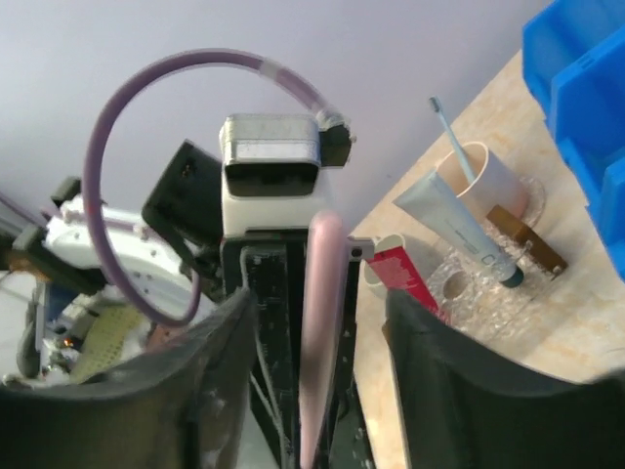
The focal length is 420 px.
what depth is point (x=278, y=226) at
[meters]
Roughly 0.216 meters.
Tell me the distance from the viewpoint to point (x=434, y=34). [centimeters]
It's roughly 72.5 centimeters from the lens.
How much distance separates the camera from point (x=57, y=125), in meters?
About 0.749 meters.
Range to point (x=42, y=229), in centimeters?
43.9 centimeters or so.
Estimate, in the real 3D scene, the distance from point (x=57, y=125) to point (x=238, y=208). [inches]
Best guess: 27.2 inches.
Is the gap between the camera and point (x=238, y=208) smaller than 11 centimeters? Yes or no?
No
